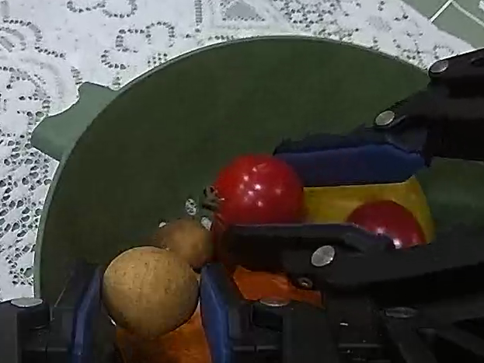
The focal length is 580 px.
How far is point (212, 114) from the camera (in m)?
0.236
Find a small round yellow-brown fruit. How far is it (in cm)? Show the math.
Position in the image: (147, 282)
Edge pixels: (149, 246), (149, 337)
Apparent span = 337 - 246 = 91 px
True span ≈ 2.5 cm
Distance from the camera = focal length × true span / apparent span = 580 × 2.5 / 91 = 15.9 cm
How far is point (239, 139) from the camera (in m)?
0.249
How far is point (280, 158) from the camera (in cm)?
20.4
